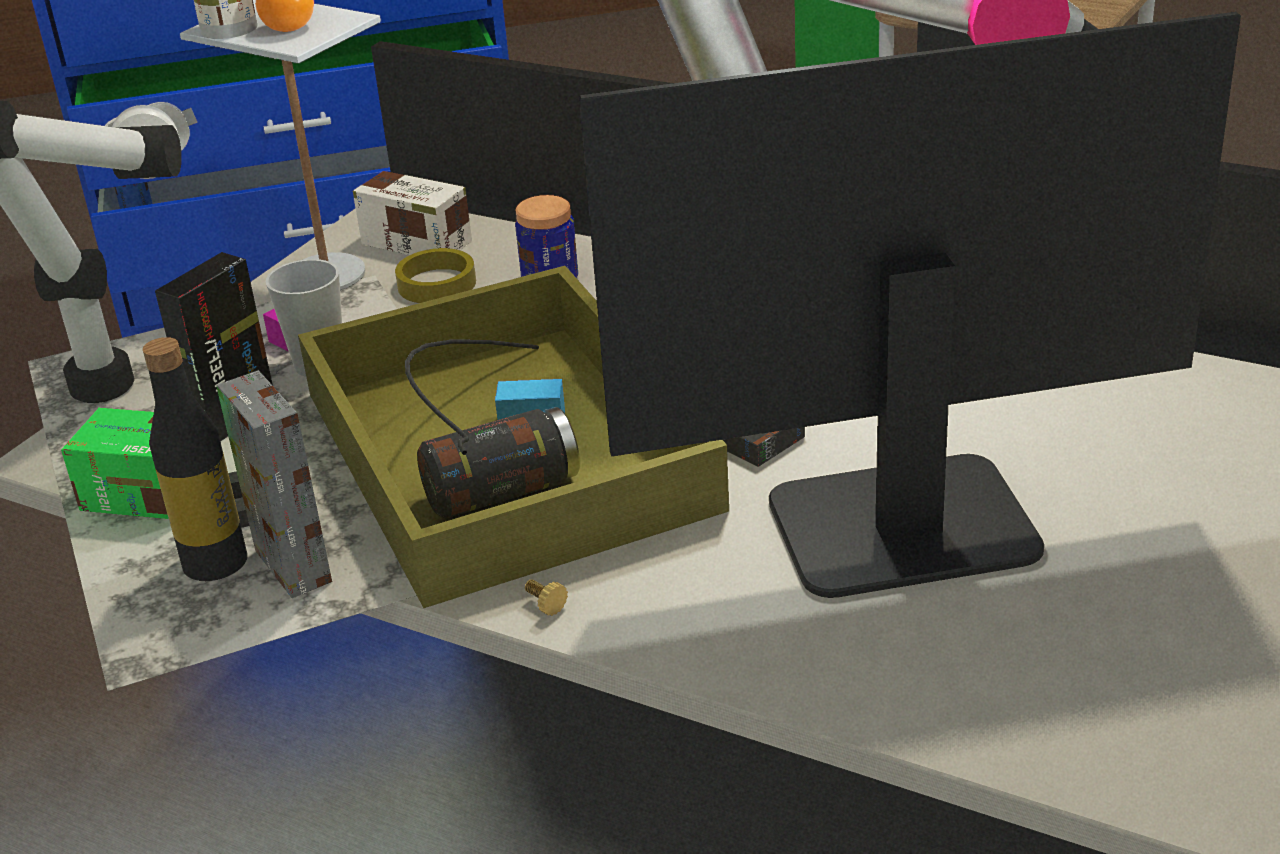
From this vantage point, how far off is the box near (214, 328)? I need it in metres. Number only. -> 1.67
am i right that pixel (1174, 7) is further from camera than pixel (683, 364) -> Yes
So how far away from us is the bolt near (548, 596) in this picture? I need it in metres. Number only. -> 1.44
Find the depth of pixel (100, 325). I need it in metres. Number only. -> 1.78
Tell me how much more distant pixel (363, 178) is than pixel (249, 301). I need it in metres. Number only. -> 0.94
